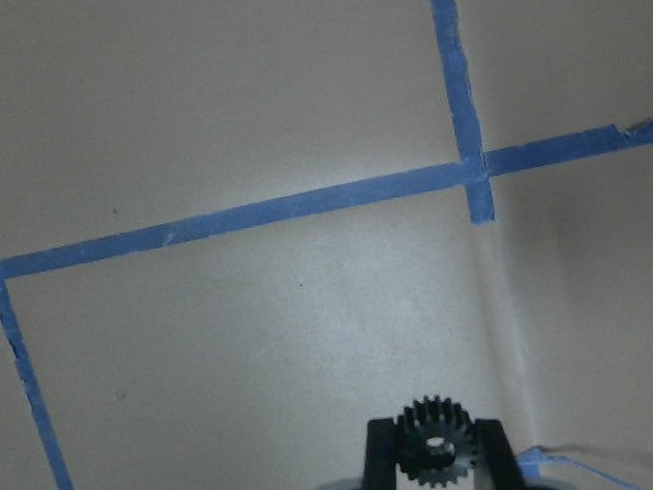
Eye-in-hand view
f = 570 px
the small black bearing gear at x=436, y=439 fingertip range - 1.1 cm
